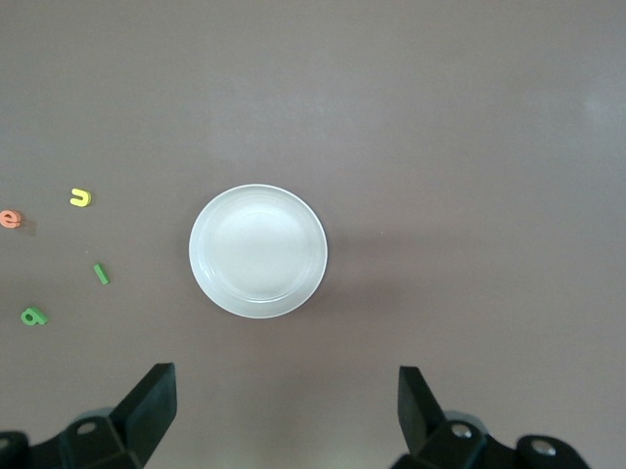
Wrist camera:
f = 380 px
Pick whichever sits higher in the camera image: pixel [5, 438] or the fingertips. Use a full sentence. The fingertips are higher in the camera image.
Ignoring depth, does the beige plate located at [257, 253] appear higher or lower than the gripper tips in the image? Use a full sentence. The beige plate located at [257, 253] is higher in the image.
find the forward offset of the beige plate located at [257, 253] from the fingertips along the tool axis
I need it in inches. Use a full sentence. Measured along the approach axis, the fingertips are short of the beige plate located at [257, 253] by 15.9 inches.
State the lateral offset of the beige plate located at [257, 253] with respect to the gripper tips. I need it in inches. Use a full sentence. The sideways correction needed to align the end effector with the beige plate located at [257, 253] is 2.8 inches left.
